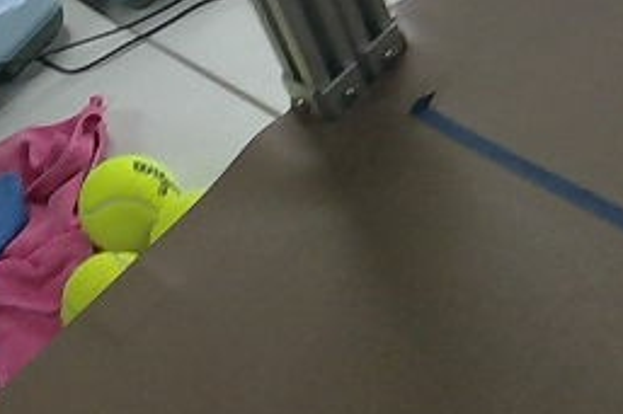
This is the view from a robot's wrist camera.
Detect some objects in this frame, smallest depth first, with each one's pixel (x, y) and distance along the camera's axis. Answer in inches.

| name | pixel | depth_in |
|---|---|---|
| yellow tennis ball | [98, 269] | 26.8 |
| yellow tennis ball | [173, 207] | 27.3 |
| yellow tennis ball | [119, 202] | 28.0 |

